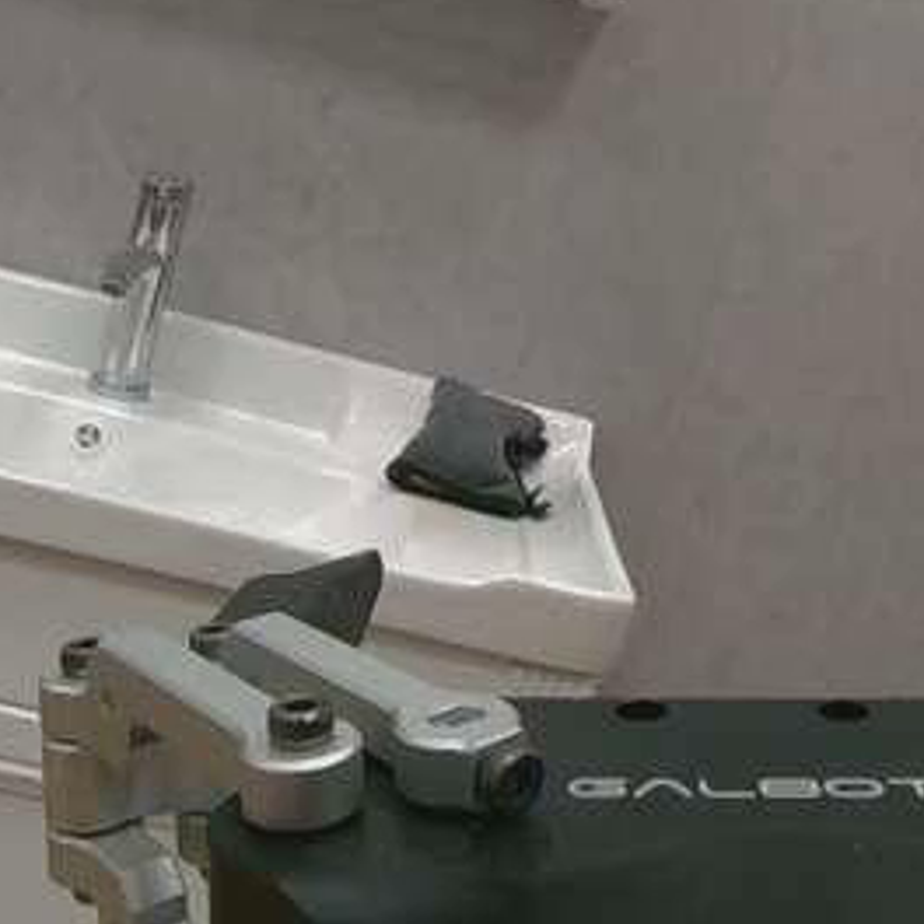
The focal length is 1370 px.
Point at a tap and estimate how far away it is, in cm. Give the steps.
Location: (141, 271)
Endpoints: (112, 393), (158, 177)
Span in pixels = sqrt((158 - 112)**2 + (393 - 177)**2) = 221 px
Actual span ~ 18.4 cm
Depth = focal length * actual span / span in pixels = 1370 * 18.4 / 221 = 114.1 cm
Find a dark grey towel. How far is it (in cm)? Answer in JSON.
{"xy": [474, 446], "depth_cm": 110.6}
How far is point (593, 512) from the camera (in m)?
1.02
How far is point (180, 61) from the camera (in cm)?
118.5
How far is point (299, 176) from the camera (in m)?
1.20
